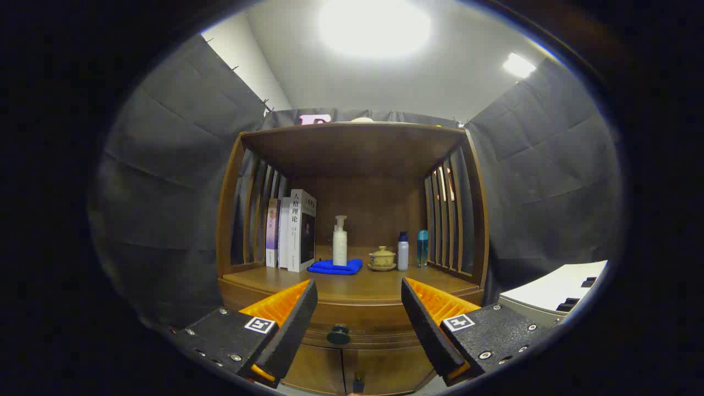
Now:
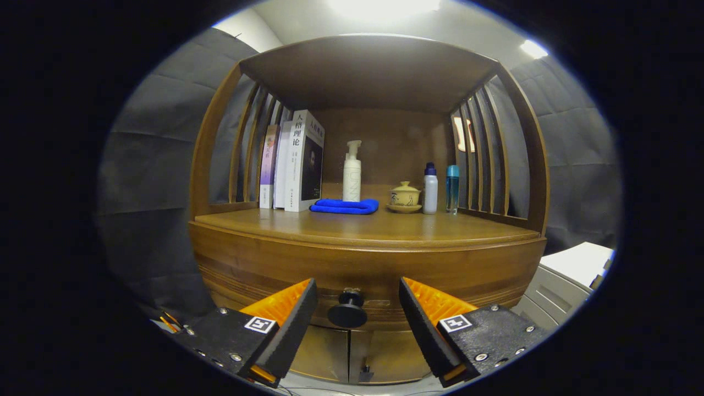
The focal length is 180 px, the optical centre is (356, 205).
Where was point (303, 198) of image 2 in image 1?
[302, 261]
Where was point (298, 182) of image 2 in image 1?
[297, 250]
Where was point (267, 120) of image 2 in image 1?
[268, 190]
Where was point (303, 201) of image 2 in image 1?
[302, 264]
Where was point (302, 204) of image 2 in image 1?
[301, 266]
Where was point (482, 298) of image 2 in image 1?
hidden
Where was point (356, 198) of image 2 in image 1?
[344, 261]
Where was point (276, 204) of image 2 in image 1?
[280, 265]
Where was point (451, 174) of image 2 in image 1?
[421, 237]
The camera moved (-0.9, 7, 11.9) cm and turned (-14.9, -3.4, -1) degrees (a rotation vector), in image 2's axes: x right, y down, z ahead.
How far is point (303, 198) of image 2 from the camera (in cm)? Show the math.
In image 1: (302, 261)
Lens distortion: too large to triangulate
Estimated depth ≈ 39.0 cm
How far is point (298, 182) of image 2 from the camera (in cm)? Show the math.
In image 1: (297, 250)
Lens distortion: too large to triangulate
Estimated depth ≈ 36.0 cm
